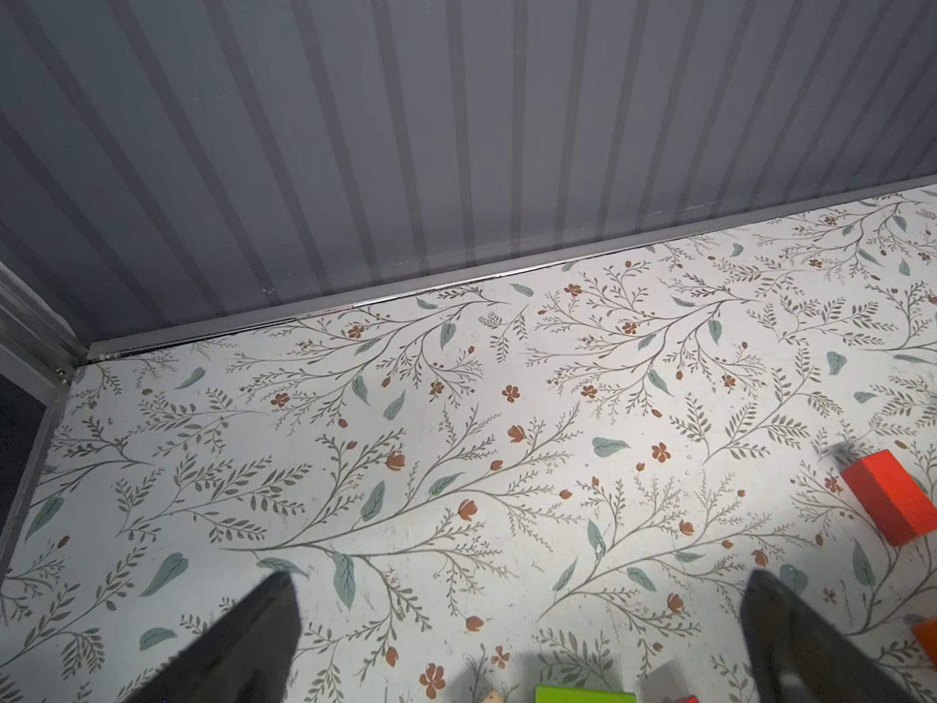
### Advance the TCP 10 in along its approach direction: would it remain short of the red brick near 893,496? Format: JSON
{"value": false}

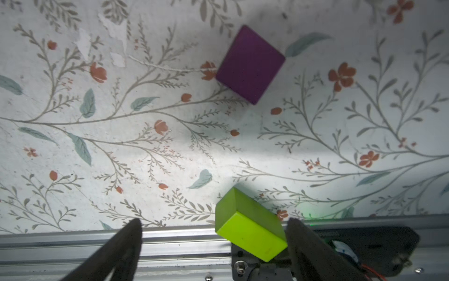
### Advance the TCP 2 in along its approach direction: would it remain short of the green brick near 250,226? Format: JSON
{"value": false}

